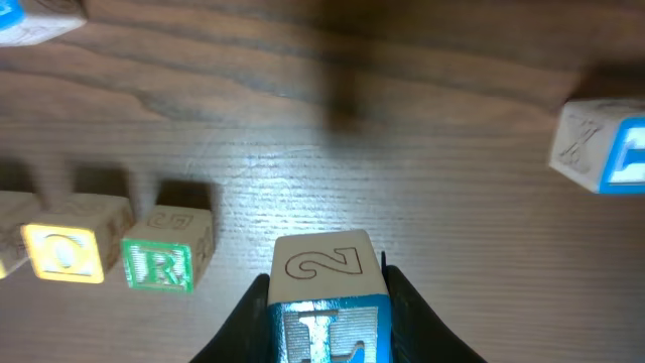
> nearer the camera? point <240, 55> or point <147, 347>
point <240, 55>
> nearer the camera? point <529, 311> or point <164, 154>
point <164, 154>
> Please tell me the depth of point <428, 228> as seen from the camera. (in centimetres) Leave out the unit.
16.8
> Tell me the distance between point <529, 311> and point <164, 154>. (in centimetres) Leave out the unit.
21.8
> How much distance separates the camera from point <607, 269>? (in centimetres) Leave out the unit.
17.5
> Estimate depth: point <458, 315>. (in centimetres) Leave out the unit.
19.1
